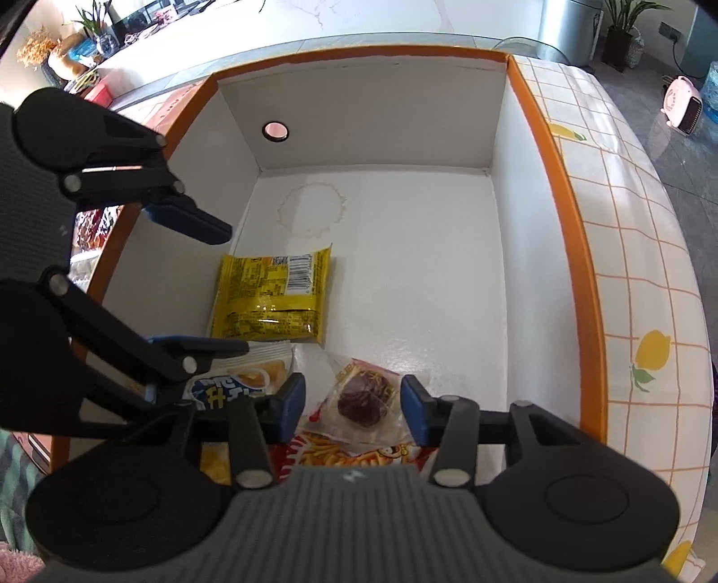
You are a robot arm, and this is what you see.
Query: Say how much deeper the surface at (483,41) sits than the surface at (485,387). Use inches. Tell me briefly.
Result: 34.5 inches behind.
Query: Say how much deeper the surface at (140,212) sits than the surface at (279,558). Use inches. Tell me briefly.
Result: 4.7 inches behind.
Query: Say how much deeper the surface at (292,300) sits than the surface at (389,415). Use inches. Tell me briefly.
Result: 2.0 inches behind.
